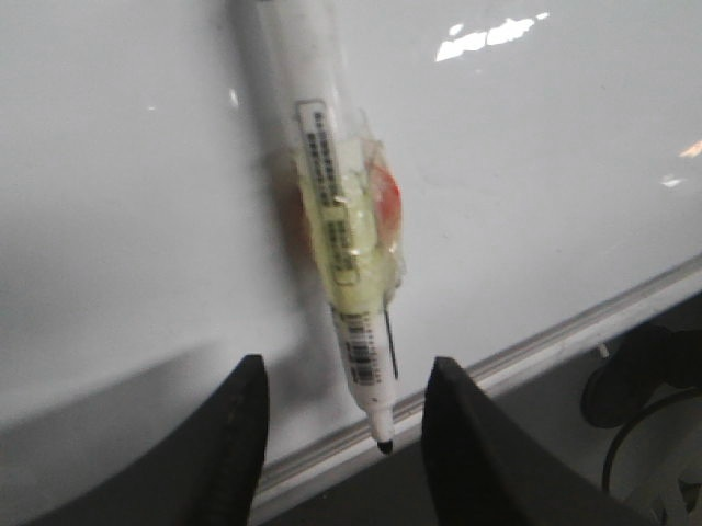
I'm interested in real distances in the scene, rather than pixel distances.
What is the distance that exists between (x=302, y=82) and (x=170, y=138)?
0.096 ft

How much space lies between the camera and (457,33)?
137 millimetres

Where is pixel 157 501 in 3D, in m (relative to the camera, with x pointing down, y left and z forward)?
(0.030, 0.023, 0.064)

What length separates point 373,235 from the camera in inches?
4.88

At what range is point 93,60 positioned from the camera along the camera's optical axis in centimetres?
9.9

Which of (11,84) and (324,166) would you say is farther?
(324,166)

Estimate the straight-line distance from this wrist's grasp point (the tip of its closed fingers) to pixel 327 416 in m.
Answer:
0.053

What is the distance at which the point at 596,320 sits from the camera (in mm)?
227

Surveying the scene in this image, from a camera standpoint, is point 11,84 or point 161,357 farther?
point 161,357

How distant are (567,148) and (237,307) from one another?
116 mm

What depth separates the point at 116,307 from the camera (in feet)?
0.394

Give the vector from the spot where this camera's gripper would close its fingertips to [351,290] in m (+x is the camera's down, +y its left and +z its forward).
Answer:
(-0.021, 0.000, 0.010)

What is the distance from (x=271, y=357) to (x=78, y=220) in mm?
63

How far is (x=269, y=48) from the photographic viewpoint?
0.371 ft

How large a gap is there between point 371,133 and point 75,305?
77 millimetres

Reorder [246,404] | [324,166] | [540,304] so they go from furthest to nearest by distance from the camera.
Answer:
[540,304] > [324,166] > [246,404]

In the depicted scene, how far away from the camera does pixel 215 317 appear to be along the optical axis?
13.3 cm

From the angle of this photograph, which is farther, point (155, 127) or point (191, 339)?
point (191, 339)

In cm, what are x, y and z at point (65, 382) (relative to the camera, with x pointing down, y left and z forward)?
(3.1, 6.4, 12.1)

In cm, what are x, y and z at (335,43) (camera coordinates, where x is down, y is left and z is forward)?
(-4.2, 0.4, 11.5)

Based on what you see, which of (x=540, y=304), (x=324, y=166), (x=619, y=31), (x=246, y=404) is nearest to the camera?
(x=246, y=404)

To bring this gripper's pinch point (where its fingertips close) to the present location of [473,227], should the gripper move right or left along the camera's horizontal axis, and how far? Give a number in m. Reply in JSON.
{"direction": "right", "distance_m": 0.038}

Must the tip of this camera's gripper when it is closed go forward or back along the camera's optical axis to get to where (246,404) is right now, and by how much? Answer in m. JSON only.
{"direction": "back", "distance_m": 0.024}

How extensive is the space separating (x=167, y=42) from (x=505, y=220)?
114 mm

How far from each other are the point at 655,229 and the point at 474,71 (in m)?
0.127

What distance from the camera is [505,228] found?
175mm

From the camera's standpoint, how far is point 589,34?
0.161 meters
